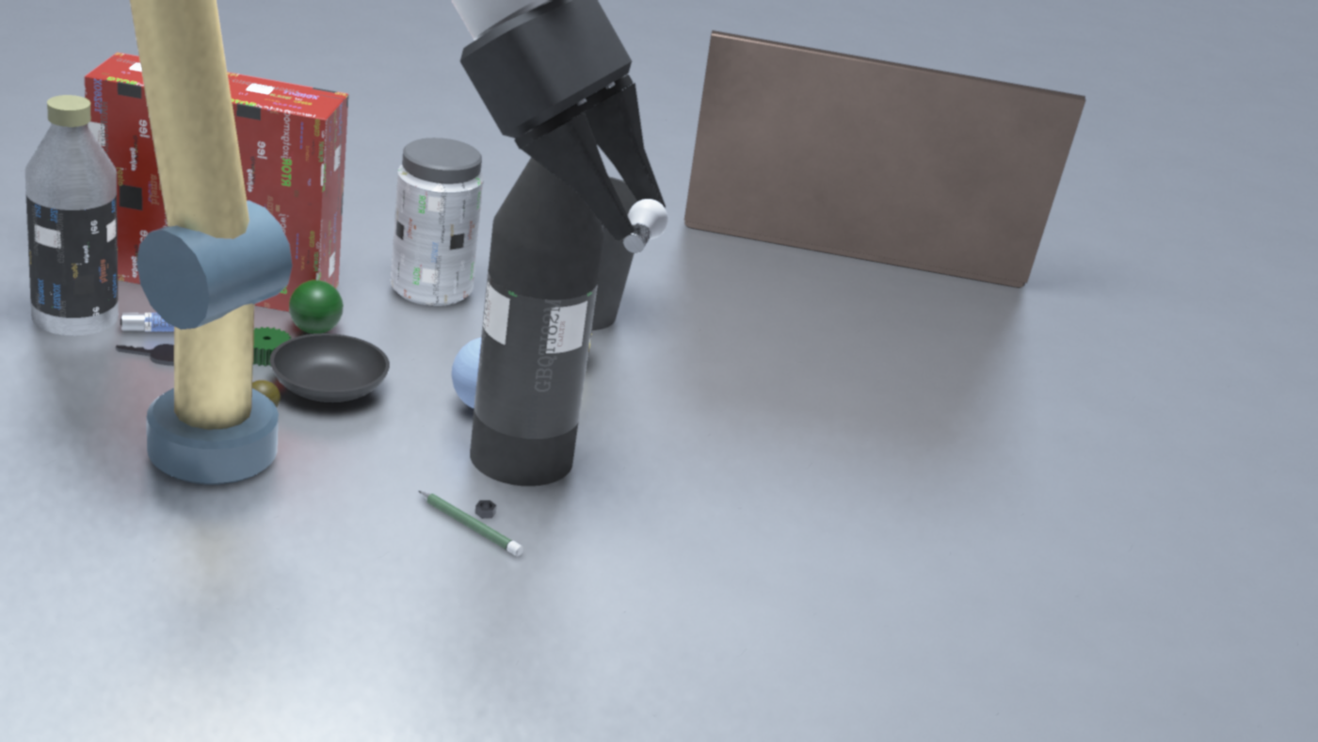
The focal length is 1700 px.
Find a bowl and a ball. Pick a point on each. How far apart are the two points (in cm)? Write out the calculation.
Bowl: pixel (329, 366), depth ≈ 130.9 cm
Ball: pixel (315, 307), depth ≈ 133.3 cm
Gap across the image ≈ 4.9 cm
Depth gap = 133.3 - 130.9 = 2.4 cm
Straight-line distance = √(gap across the image² + depth gap²) = √(4.9² + 2.4²) = 5.5 cm
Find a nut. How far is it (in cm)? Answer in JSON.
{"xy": [486, 508], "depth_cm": 116.6}
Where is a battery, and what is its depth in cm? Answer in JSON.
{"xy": [144, 322], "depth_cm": 131.7}
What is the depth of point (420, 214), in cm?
138.4
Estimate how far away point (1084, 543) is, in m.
1.25
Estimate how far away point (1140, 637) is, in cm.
115.2
